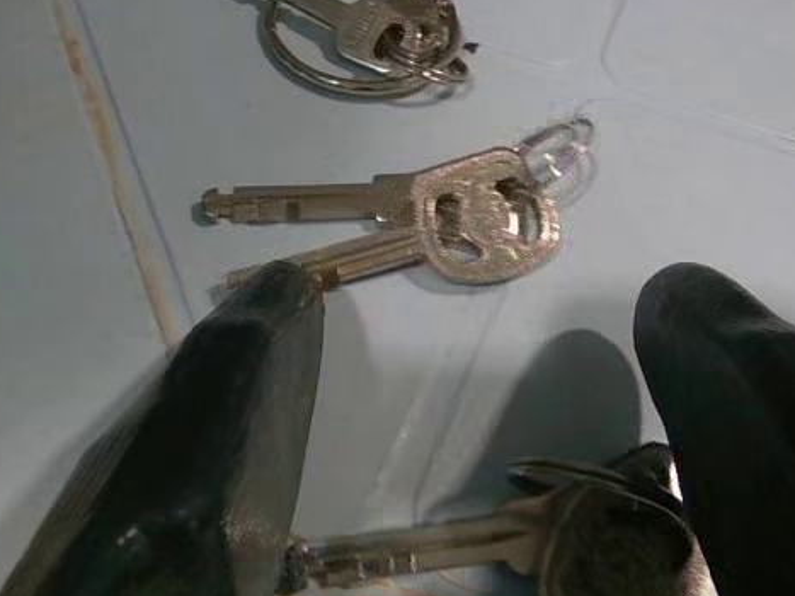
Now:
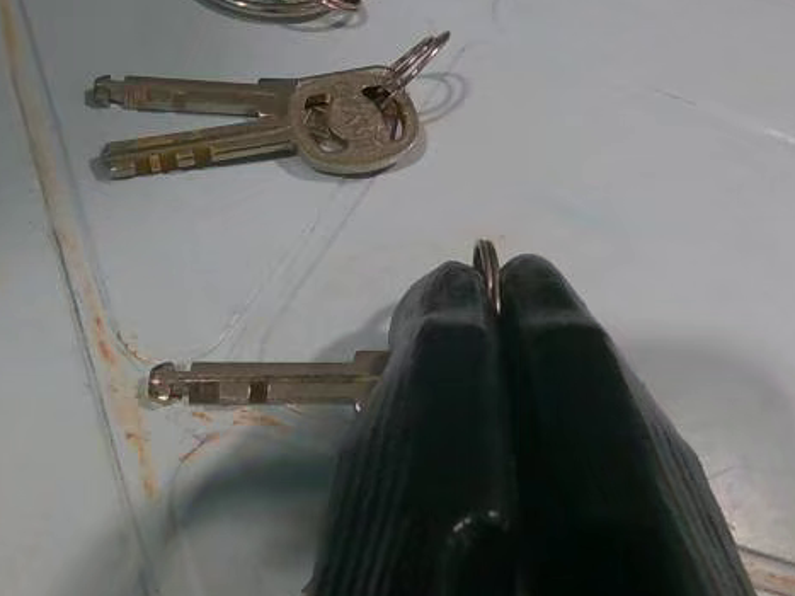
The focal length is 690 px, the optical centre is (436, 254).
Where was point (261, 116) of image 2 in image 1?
[380, 221]
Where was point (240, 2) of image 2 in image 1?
[340, 81]
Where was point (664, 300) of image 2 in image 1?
out of view
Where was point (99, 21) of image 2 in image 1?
[195, 116]
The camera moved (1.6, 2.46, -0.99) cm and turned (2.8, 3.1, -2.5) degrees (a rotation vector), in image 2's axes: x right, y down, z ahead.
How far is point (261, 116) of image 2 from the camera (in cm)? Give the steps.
Match in image 1: (380, 221)
Lens distortion: small
Without the rotation = (380, 221) rotated by (-2.8, -3.1, 2.5) degrees = (343, 251)
Disparity in y = 251 - 116 = 135 px
Pixels from centre = 251 - 254 = -3 px
Depth = (focal length · move down - pixels from centre · move ahead) / disparity = (690 · 2.46 - (-3) · (-0.99)) / 135 = (1697.4 - 2.97) / 135 = 1694.43 / 135 = 12.6 cm
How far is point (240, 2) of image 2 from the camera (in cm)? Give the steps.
Match in image 1: (340, 81)
Lens distortion: small
Without the rotation = (340, 81) rotated by (-2.8, -3.1, 2.5) degrees = (310, 110)
Disparity in y = 110 - 2 = 108 px
Pixels from centre = 110 - 254 = -144 px
Depth = (focal length · move down - pixels from centre · move ahead) / disparity = (690 · 2.46 - (-144) · (-0.99)) / 108 = (1697.4 - 142.56) / 108 = 1554.84 / 108 = 14.4 cm
